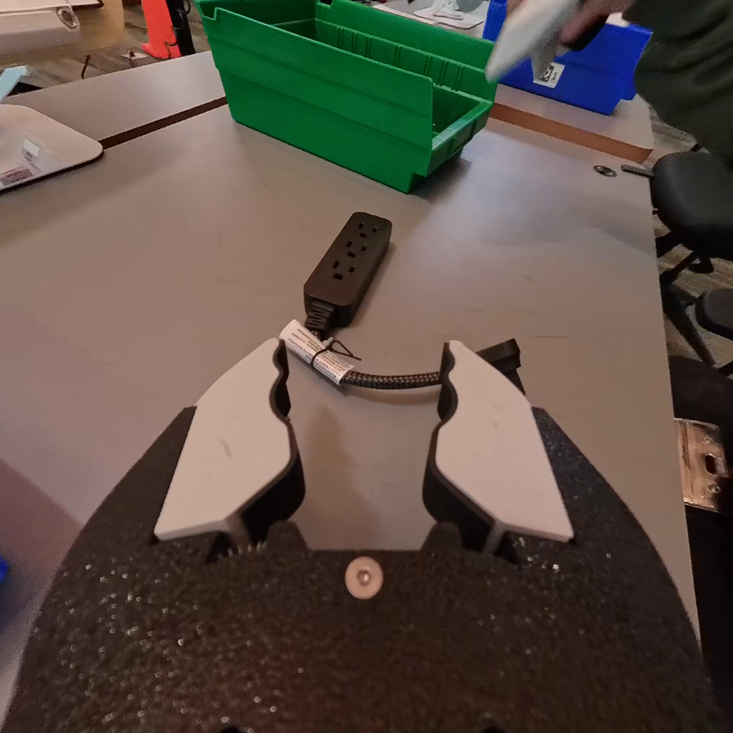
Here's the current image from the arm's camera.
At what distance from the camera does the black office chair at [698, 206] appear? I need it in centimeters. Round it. 90 centimeters.
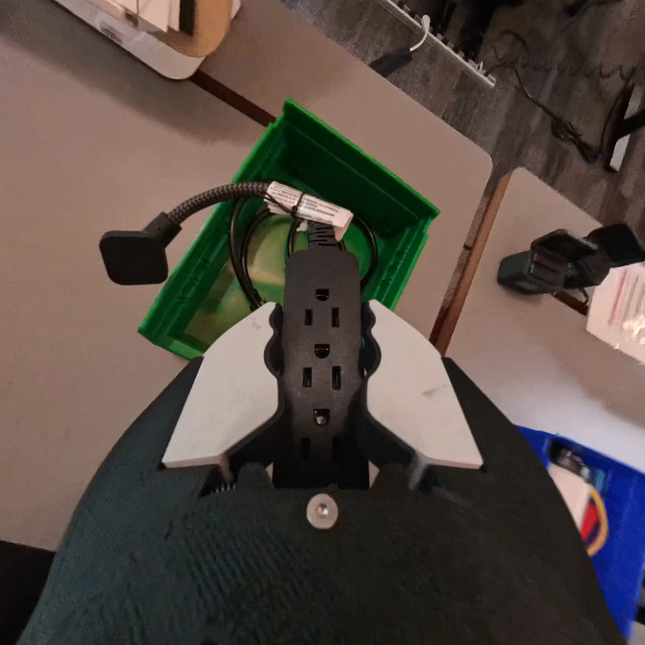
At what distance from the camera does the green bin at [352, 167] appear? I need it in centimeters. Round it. 33 centimeters.
